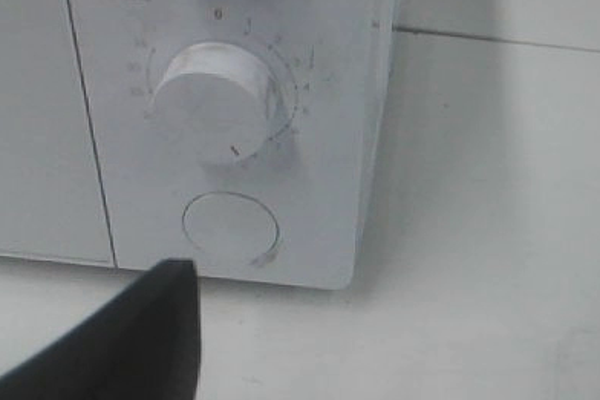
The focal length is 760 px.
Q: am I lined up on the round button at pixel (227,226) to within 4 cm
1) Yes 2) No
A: 2
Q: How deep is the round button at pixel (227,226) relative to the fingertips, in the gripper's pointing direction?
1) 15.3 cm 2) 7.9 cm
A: 1
